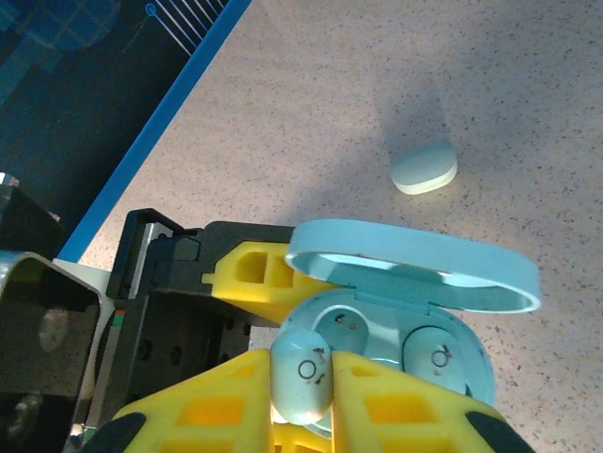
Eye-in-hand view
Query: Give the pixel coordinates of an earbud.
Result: 301,371
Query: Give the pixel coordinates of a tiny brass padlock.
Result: Tiny brass padlock not found.
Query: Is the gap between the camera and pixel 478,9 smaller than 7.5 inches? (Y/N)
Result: N.
